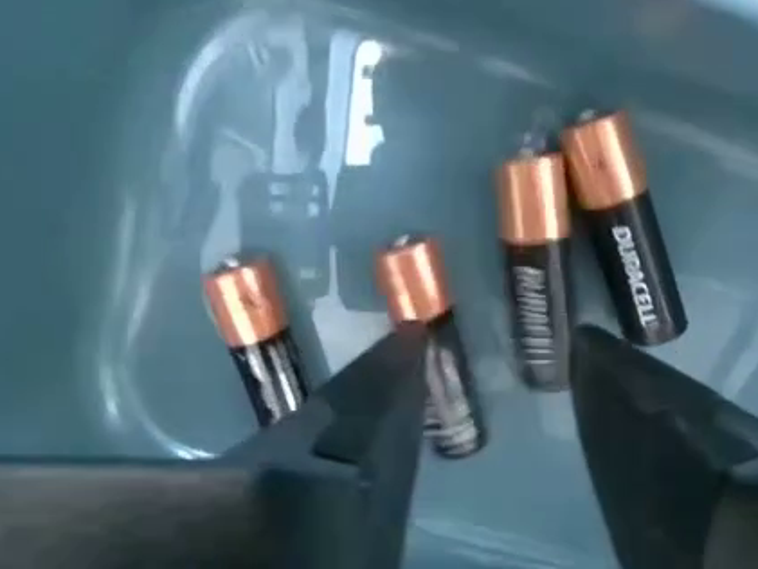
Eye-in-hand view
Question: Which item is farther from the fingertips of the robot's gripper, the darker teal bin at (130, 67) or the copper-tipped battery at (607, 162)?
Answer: The darker teal bin

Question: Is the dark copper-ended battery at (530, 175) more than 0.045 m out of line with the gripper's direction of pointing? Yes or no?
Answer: No

